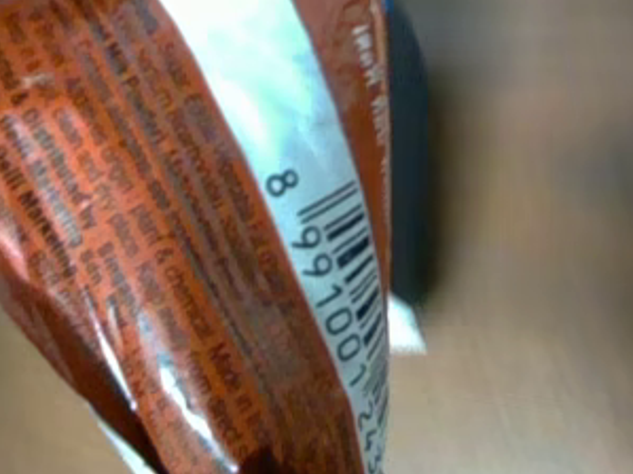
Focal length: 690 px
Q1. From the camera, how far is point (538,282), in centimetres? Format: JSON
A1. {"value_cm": 23.1}

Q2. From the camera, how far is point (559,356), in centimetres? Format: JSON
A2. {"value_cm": 22.5}

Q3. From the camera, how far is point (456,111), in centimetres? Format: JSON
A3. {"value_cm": 25.2}

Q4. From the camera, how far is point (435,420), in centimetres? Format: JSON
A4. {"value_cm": 24.1}

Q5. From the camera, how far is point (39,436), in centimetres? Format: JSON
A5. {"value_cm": 32.8}

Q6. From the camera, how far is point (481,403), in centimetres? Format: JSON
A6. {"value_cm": 23.5}

